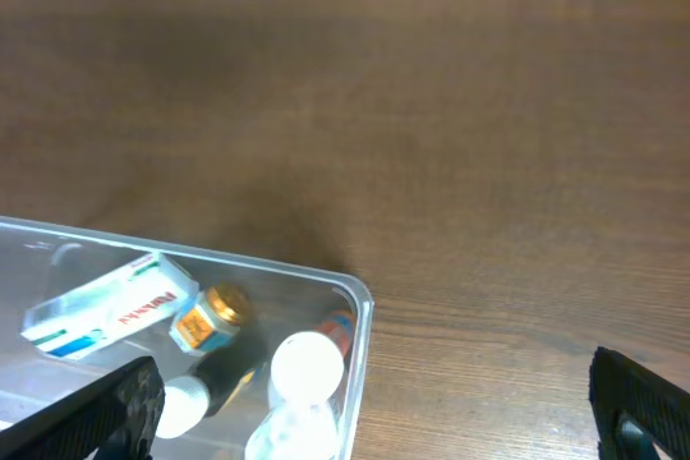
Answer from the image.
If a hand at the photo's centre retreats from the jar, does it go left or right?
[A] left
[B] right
B
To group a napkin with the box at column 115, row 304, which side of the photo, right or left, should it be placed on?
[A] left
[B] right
A
